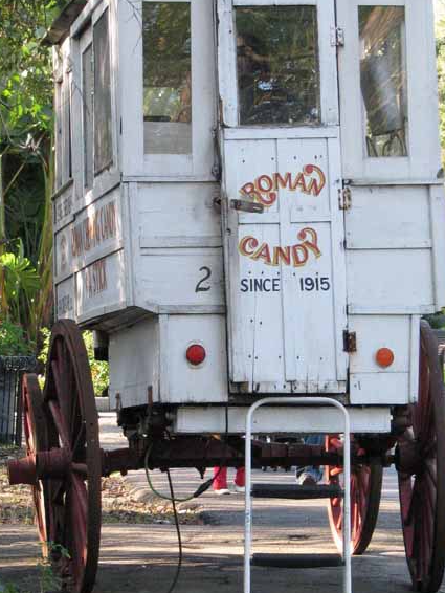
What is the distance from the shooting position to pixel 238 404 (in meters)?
7.65

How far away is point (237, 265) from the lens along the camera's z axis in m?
7.54

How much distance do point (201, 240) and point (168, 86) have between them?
847 mm

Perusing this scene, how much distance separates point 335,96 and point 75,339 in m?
1.87

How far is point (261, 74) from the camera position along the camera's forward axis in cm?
780

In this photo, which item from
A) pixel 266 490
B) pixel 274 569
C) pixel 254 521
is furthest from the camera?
pixel 254 521

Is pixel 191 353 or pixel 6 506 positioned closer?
pixel 191 353

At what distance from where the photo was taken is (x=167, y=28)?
7899 millimetres

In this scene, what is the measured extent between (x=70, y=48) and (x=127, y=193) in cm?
195

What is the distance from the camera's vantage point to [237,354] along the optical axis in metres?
7.50

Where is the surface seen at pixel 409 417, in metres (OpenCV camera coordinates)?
(0.96, 0.62, 8.02)

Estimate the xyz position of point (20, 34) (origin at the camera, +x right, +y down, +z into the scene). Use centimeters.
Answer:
(-172, -223, 1327)

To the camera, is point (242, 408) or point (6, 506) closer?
point (242, 408)

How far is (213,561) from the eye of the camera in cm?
947

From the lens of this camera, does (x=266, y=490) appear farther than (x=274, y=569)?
No

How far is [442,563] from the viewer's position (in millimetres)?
7848

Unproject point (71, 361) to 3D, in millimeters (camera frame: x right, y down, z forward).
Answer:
(-796, 346, 8235)

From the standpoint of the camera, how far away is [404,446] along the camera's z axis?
8224 millimetres

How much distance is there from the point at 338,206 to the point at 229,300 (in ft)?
2.32

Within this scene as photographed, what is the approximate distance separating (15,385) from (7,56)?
442 cm

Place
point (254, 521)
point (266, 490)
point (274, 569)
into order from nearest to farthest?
point (266, 490)
point (274, 569)
point (254, 521)

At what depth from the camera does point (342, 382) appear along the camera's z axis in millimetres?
7558

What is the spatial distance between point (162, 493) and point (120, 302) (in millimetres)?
6140
